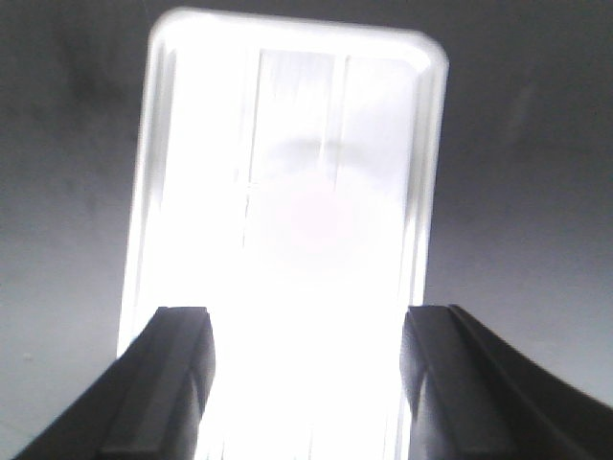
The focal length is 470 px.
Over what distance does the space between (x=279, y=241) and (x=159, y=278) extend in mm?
64

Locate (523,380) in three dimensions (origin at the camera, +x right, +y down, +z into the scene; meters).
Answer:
(0.036, 0.028, 0.080)

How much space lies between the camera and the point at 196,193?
0.243 meters

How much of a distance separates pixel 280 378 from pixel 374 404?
0.161ft

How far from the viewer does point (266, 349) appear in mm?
241

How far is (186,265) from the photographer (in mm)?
243

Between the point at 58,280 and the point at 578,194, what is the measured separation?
10.74 inches

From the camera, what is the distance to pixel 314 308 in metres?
0.241

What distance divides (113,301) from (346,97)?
16.1 centimetres

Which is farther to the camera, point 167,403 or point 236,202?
point 236,202

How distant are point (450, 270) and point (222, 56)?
0.161 metres

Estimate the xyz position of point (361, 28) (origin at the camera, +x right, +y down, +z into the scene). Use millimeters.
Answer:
(29, -96, 245)

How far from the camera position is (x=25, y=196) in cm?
25.0

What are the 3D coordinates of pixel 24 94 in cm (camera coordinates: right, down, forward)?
(-14.7, -6.3, 25.1)

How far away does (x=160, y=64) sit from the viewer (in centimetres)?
24.7

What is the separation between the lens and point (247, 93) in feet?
0.797

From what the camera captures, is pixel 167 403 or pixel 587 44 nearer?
pixel 167 403

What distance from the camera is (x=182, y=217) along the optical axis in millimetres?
243

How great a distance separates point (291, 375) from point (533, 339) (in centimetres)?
12.5

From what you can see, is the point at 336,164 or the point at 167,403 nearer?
the point at 167,403

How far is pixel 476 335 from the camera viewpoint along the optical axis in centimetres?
9.7
